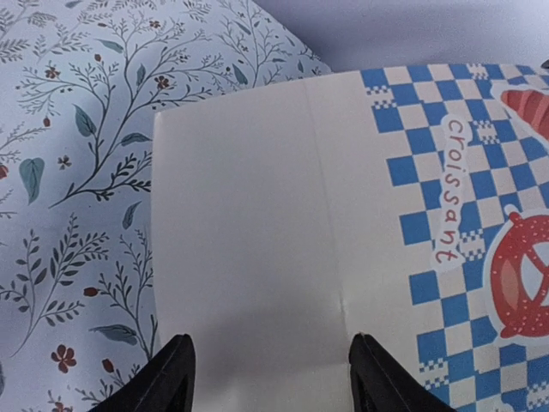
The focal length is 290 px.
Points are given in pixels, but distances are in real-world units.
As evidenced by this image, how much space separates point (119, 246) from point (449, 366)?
0.663 ft

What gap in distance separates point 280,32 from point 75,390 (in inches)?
20.69

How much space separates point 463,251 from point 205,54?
316 millimetres

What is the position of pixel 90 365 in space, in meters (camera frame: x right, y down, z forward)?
(-0.114, 0.102, 0.139)

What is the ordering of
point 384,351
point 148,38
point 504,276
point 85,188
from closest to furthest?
point 384,351 → point 504,276 → point 85,188 → point 148,38

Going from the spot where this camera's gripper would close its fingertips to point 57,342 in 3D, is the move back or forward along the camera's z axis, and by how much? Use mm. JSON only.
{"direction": "forward", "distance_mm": 38}

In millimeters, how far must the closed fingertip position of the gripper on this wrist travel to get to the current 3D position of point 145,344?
121

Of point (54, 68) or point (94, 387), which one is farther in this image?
point (54, 68)

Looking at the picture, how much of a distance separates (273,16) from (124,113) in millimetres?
389

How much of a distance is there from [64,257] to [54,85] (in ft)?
0.460

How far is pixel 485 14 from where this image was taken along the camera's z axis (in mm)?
370

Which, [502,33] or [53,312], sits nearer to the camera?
[53,312]

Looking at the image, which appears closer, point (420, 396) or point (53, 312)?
point (420, 396)

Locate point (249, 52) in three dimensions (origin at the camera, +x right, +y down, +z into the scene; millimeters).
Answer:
(-30, -198, 355)

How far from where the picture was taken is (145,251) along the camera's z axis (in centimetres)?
19.3

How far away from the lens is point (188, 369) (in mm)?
86

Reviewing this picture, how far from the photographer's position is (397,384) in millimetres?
59

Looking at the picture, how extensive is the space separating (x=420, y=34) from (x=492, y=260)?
52.7 centimetres

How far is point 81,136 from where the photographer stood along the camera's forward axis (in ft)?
0.610

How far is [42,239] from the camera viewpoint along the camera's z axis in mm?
147

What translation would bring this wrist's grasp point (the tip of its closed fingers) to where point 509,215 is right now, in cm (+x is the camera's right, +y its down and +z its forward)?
(11.1, -4.5, 1.2)

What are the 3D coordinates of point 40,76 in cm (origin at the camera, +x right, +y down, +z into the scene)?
(-18.9, -10.2, 17.2)

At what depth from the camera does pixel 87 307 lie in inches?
6.00

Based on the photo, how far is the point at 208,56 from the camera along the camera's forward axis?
11.96 inches

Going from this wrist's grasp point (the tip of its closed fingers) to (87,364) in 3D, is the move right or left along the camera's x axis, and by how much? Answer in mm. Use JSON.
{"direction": "left", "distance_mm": 115}

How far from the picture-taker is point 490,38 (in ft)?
1.327

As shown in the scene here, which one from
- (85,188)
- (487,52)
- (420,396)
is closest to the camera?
(420,396)
